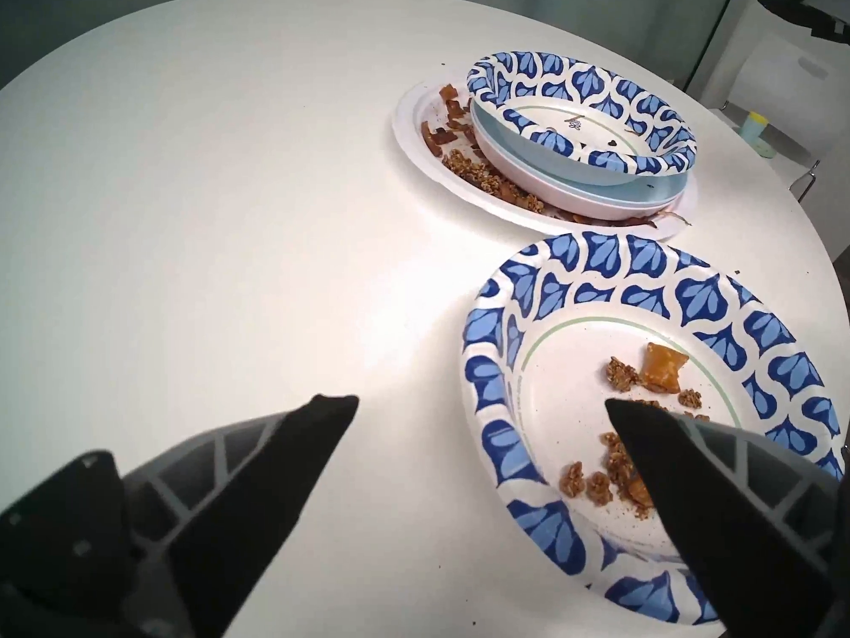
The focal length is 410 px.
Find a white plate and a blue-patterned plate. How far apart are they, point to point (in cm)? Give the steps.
White plate: at (420, 104), depth ≈ 33.8 cm
Blue-patterned plate: at (571, 110), depth ≈ 37.4 cm
Offset in the image plane ≈ 13.5 cm
Depth offset = 37.4 − 33.8 = 3.6 cm
Straight-line distance = √(offset in the image plane² + depth offset²) = √(13.5² + 3.6²) = 14.0 cm
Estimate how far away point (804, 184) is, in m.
1.469
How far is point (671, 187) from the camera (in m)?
0.286
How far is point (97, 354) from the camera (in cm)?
15.9
